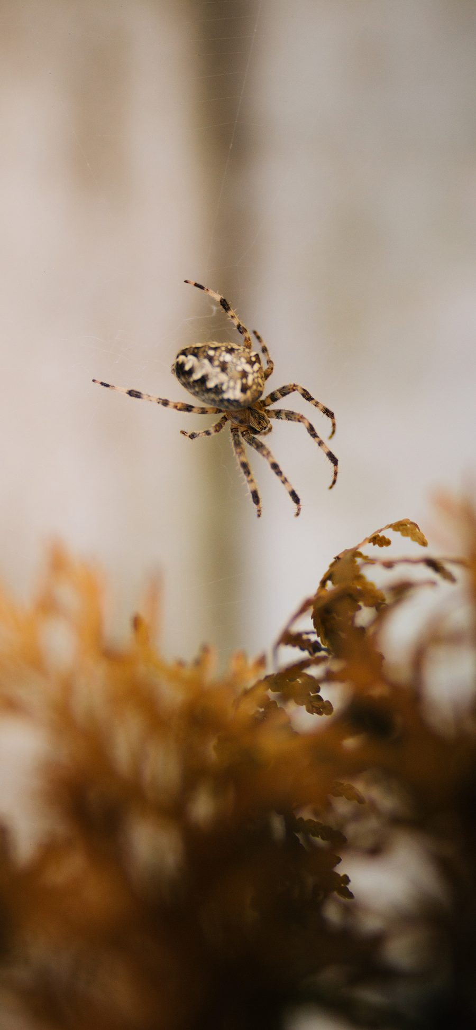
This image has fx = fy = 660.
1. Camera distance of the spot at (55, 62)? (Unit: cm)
9.9 cm.
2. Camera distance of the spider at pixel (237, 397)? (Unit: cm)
7.1 cm.
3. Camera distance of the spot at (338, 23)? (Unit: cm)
9.6 cm.
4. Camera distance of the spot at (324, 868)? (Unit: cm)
4.1 cm.
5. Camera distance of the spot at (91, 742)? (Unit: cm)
5.5 cm.
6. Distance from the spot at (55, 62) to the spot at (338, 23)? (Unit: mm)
42 mm.
